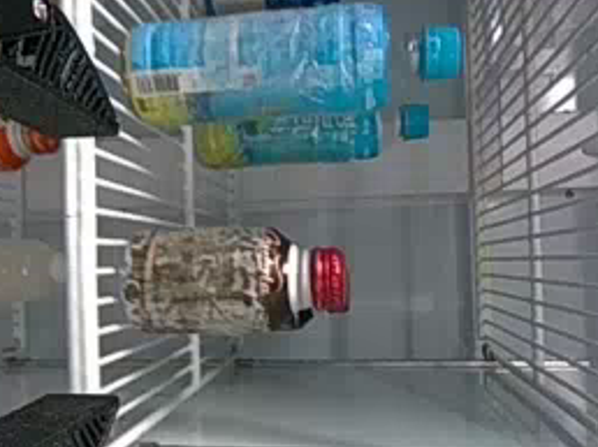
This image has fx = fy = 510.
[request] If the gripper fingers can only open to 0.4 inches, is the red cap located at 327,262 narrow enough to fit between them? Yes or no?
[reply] No
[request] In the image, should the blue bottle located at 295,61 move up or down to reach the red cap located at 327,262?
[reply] Down
